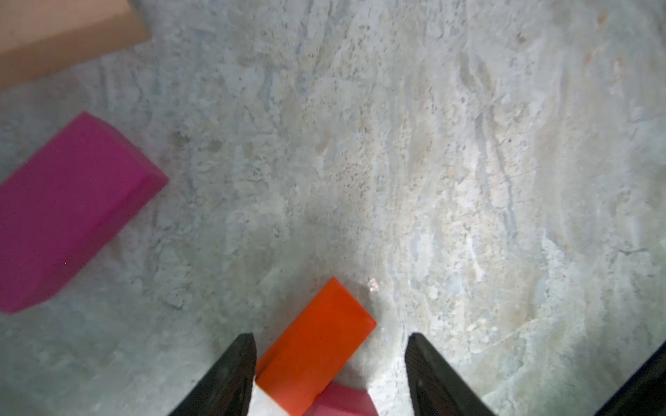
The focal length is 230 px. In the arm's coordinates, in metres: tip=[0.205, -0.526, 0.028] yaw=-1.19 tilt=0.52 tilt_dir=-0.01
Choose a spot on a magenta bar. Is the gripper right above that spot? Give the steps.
Magenta bar: at (68, 211)
Going straight down, the gripper lands at: (328, 344)
Offset right in the image ≈ -0.087 m
Offset up in the image ≈ 0.051 m
Image right, in the arm's axes = (cos(yaw), sin(yaw)) = (cos(-1.19), sin(-1.19)) = (0.372, -0.928)
Image up, in the arm's axes = (-sin(yaw), cos(yaw)) = (0.928, 0.372)
Move = offset right × image right + offset up × image up = -0.087 × (0.372, -0.928) + 0.051 × (0.928, 0.372) = (0.015, 0.100) m
New position = tip + move = (0.205, -0.526) + (0.015, 0.100) = (0.220, -0.426) m
Distance to move = √(0.015² + 0.100²) = 0.101 m
Lined up (within 0.02 m)? 0.101 ≥ 0.02, so no
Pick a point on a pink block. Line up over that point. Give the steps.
Pink block: at (342, 400)
Going straight down, the gripper lands at: (328, 344)
Offset right in the image ≈ 0.007 m
Offset up in the image ≈ -0.028 m
Image right, in the arm's axes = (cos(yaw), sin(yaw)) = (cos(-1.19), sin(-1.19)) = (0.372, -0.928)
Image up, in the arm's axes = (-sin(yaw), cos(yaw)) = (0.928, 0.372)
Move = offset right × image right + offset up × image up = 0.007 × (0.372, -0.928) + (-0.028) × (0.928, 0.372) = (-0.023, -0.017) m
New position = tip + move = (0.205, -0.526) + (-0.023, -0.017) = (0.182, -0.543) m
Distance to move = √((-0.023)² + (-0.017)²) = 0.029 m
Lined up before the move (within 0.02 m)? 0.029 ≥ 0.02, so no
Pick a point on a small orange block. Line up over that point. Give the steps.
Small orange block: at (316, 346)
Going straight down, the gripper lands at: (328, 344)
Offset right in the image ≈ -0.005 m
Offset up in the image ≈ 0.000 m
Image right, in the arm's axes = (cos(yaw), sin(yaw)) = (cos(-1.19), sin(-1.19)) = (0.372, -0.928)
Image up, in the arm's axes = (-sin(yaw), cos(yaw)) = (0.928, 0.372)
Move = offset right × image right + offset up × image up = -0.005 × (0.372, -0.928) + 0.000 × (0.928, 0.372) = (-0.002, 0.005) m
New position = tip + move = (0.205, -0.526) + (-0.002, 0.005) = (0.203, -0.521) m
Distance to move = √((-0.002)² + 0.005²) = 0.005 m
Lined up before the move (within 0.02 m)? 0.005 < 0.02, so yes
